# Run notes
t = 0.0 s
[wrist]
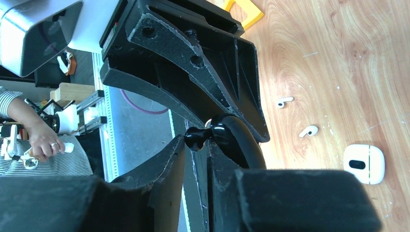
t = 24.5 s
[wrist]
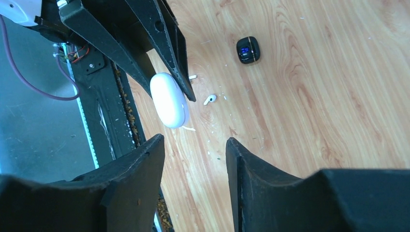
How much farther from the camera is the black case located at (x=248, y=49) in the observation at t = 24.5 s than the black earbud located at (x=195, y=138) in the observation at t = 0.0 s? 10.9 inches
